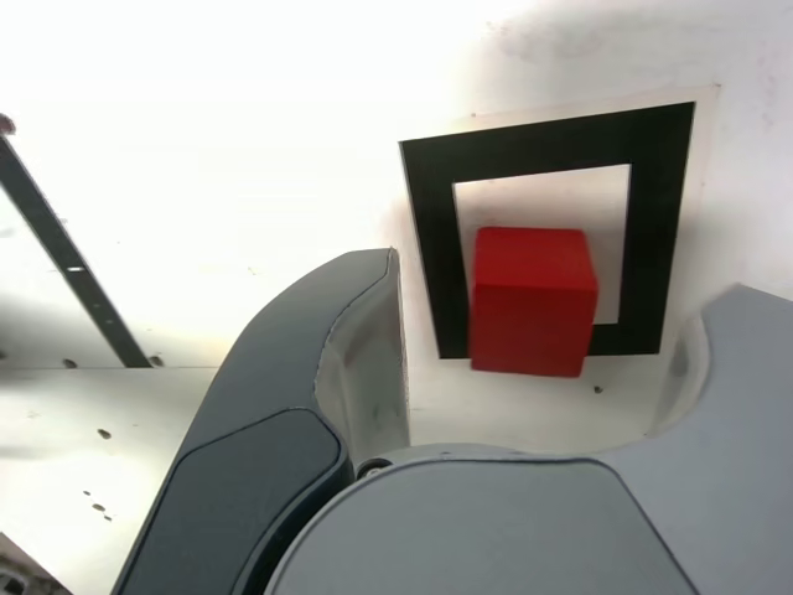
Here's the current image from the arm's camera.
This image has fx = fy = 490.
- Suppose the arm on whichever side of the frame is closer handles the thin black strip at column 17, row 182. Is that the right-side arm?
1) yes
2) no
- 2
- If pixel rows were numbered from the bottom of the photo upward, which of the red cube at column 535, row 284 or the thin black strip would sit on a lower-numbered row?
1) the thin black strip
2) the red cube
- 2
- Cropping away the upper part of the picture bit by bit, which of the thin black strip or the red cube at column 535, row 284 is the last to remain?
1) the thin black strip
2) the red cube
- 2
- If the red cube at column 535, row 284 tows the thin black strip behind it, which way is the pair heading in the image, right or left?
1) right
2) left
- 1
